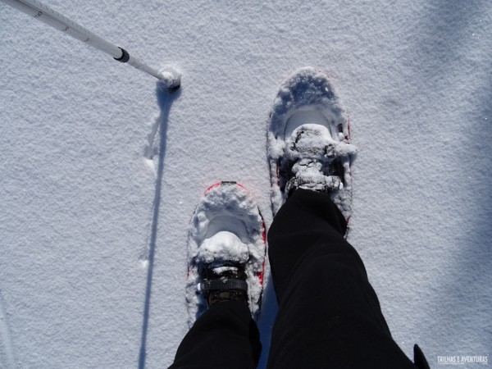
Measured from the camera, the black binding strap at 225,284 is 118.7 cm away.
